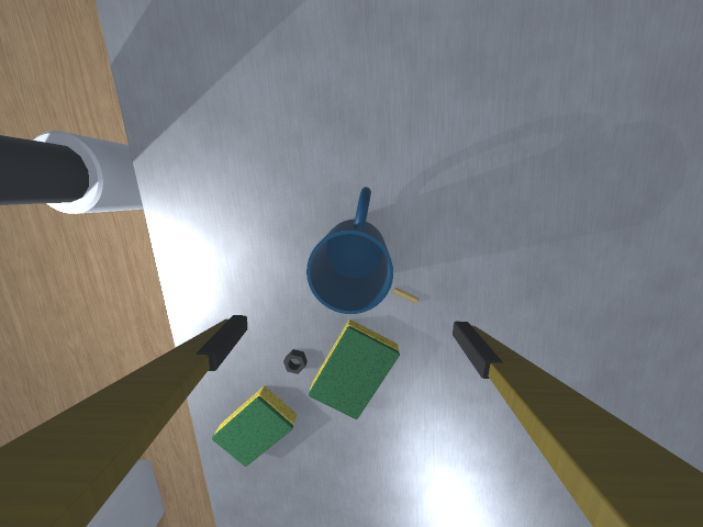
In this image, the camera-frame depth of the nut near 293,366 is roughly 0.379 metres.
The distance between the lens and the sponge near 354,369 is 0.354 metres.
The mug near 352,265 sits 0.344 metres from the camera.
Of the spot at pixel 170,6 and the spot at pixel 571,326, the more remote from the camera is the spot at pixel 571,326.
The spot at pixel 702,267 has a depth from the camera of 0.328 metres.
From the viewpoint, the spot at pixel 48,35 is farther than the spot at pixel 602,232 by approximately 0.582 metres.
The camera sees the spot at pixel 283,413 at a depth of 0.384 metres.
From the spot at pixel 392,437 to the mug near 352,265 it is 0.259 metres.
